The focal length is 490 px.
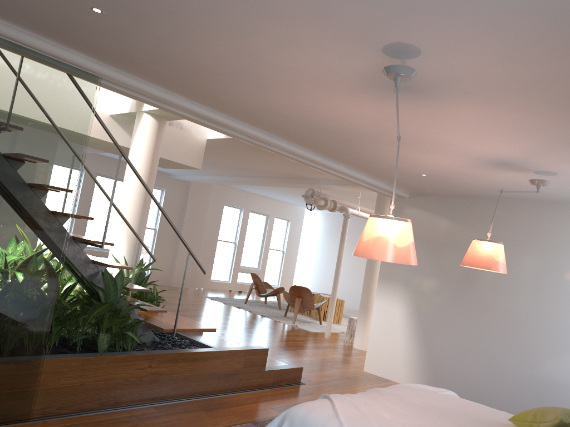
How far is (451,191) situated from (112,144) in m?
4.09

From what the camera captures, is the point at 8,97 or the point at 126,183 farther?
the point at 126,183

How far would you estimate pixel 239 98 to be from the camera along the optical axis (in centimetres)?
347

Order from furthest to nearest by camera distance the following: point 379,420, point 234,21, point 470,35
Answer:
point 379,420, point 234,21, point 470,35

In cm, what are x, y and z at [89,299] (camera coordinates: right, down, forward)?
(-164, 73, 414)

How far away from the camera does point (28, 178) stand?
302 cm

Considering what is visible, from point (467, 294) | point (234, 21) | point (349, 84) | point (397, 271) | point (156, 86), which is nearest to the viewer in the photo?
point (234, 21)

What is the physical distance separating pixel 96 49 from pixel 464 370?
489cm

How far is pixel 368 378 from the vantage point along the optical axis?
5952 millimetres

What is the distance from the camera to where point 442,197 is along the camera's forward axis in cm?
604

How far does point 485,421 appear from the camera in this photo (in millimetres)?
2844

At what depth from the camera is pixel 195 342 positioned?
184 inches

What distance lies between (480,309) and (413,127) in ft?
9.70

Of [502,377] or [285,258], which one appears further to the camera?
[285,258]

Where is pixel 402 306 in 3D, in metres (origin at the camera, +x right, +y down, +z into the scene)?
(1.46, 1.16, 6.14)

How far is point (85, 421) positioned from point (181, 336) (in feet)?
5.15

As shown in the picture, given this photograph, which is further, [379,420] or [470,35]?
[379,420]

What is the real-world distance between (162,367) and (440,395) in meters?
2.12

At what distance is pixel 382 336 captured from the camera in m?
6.26

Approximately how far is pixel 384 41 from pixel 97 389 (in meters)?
3.02

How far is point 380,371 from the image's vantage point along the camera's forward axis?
619 cm

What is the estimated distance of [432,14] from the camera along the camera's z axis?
1.92 meters

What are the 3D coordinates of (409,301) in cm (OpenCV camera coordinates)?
(154, 108, 609)
